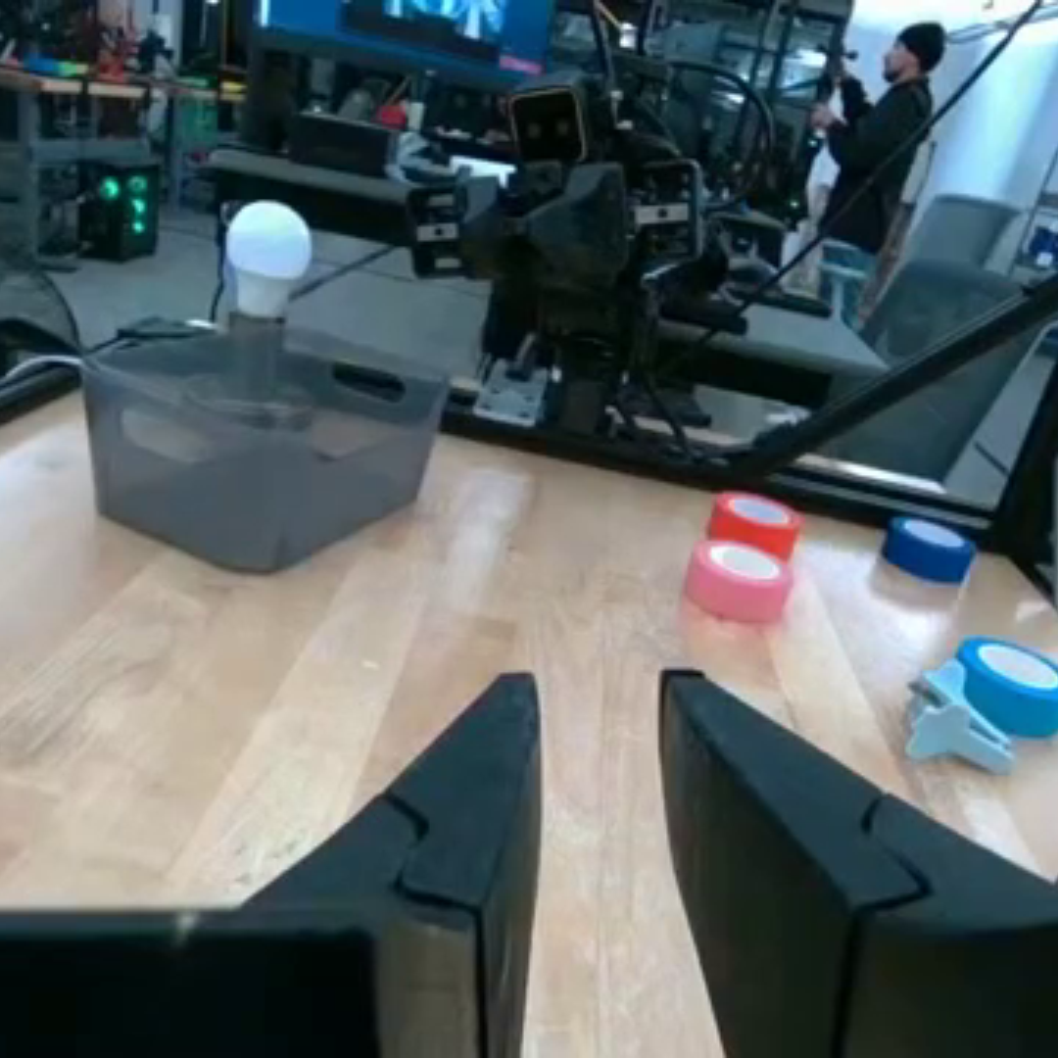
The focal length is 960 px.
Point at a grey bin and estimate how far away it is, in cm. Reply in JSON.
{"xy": [286, 392], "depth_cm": 67.0}
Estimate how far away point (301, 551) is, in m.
0.504
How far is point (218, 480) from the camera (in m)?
0.468
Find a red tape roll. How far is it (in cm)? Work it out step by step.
Location: (750, 518)
Edges: (715, 512), (797, 536)
Span in pixels = sqrt((797 - 715)^2 + (536 - 512)^2) = 85 px
Actual span ≈ 5.6 cm
Depth = focal length * actual span / span in pixels = 960 * 5.6 / 85 = 63.2 cm
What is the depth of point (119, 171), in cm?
458.9
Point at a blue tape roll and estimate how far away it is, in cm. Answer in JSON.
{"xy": [1018, 689], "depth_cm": 48.5}
